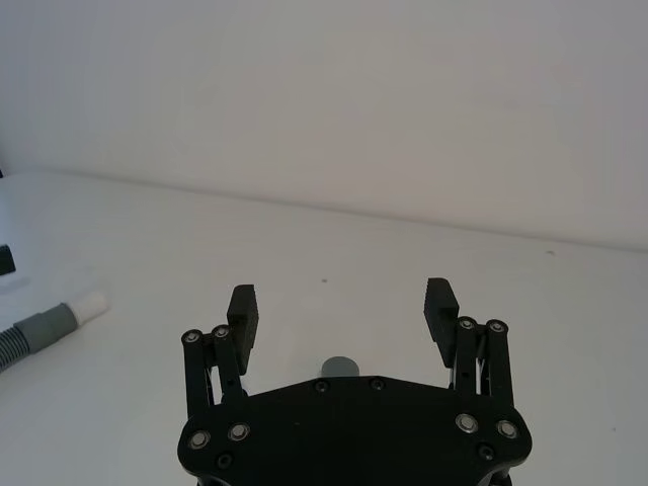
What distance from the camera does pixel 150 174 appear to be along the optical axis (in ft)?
2.136

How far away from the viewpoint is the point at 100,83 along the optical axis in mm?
590

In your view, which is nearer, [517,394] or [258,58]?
[517,394]

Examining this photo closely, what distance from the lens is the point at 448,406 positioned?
0.108 metres

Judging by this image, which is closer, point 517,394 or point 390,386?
point 390,386

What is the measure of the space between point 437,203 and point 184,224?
343 millimetres

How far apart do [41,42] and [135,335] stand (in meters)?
0.503

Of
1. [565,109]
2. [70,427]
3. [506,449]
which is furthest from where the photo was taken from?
[565,109]

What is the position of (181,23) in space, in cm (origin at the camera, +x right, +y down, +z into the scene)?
(-19.1, -29.0, 52.2)

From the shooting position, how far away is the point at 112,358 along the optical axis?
33.9 cm

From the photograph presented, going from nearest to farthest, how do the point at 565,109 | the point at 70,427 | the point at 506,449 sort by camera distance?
the point at 506,449 < the point at 70,427 < the point at 565,109

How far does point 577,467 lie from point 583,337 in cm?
13.1

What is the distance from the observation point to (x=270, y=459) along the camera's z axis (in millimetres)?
97

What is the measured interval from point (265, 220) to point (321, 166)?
0.108 metres

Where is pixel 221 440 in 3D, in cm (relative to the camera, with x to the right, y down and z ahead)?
(-2.7, 5.2, 10.3)

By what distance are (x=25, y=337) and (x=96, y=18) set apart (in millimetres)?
451

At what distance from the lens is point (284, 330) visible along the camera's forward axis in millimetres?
363

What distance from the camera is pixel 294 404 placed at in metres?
0.111

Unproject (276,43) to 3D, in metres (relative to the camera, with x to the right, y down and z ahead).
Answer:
(-0.062, -0.253, 0.501)

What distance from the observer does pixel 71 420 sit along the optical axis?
0.282 metres

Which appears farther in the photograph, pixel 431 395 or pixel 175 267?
pixel 175 267

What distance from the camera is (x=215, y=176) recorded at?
24.33 inches

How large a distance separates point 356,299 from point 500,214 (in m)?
0.245
